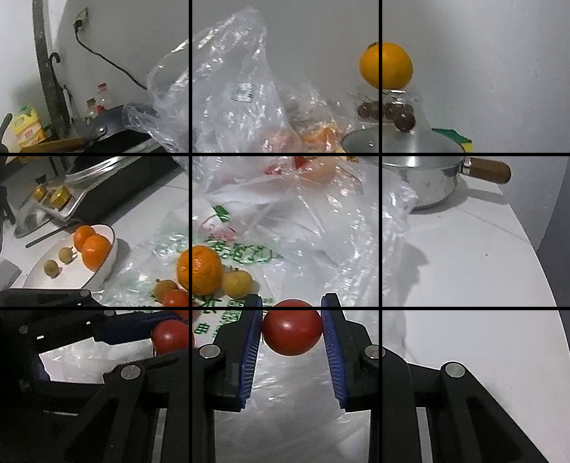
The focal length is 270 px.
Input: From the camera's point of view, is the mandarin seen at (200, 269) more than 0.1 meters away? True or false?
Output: True.
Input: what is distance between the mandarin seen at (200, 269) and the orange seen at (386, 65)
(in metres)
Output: About 0.411 meters.
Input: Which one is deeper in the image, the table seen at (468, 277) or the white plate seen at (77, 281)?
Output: The white plate.
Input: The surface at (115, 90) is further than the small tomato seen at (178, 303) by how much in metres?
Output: About 0.494 meters.
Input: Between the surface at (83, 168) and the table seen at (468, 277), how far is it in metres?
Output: About 0.646 meters.
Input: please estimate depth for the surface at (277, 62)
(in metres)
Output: About 0.532 meters.
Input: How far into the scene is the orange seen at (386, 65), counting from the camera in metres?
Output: About 0.355 meters.
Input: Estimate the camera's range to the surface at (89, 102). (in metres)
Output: About 0.694 meters.
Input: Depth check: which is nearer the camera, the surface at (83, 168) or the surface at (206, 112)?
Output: The surface at (206, 112).
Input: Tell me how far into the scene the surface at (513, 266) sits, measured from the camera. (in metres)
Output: About 0.197 meters.
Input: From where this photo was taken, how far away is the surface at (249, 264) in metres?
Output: About 0.264 meters.
